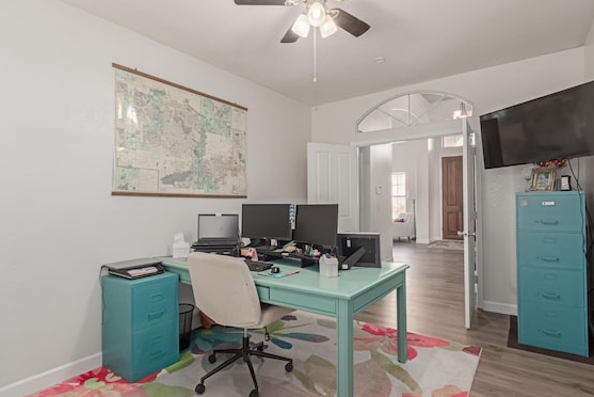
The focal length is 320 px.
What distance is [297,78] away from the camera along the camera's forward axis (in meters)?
3.83

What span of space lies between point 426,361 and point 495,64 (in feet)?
10.4

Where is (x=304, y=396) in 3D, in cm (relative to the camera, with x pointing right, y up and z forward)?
(5, -128, 205)

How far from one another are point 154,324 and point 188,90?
2182mm

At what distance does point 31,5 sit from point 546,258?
4409 millimetres

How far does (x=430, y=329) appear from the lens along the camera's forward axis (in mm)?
3148

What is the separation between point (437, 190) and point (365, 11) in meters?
8.09

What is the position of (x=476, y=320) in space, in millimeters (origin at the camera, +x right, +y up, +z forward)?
(1902, -1296, 3352)

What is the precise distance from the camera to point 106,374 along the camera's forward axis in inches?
94.3

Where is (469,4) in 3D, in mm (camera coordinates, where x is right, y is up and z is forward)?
(1314, 1470, 2405)

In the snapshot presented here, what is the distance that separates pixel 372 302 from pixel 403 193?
339 inches

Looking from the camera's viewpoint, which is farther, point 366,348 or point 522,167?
point 522,167

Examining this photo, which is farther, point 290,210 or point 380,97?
point 380,97

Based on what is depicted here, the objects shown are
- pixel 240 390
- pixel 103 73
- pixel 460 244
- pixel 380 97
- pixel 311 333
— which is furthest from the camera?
pixel 460 244

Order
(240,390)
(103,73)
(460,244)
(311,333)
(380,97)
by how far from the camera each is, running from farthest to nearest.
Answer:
(460,244)
(380,97)
(311,333)
(103,73)
(240,390)

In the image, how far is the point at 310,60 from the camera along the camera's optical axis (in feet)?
10.9

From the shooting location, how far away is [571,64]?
3163 mm

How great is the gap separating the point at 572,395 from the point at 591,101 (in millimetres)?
2047

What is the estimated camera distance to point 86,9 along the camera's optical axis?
2.45 meters

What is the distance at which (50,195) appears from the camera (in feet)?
7.49

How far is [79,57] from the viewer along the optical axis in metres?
2.44

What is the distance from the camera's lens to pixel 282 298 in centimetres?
197

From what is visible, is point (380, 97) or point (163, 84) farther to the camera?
point (380, 97)
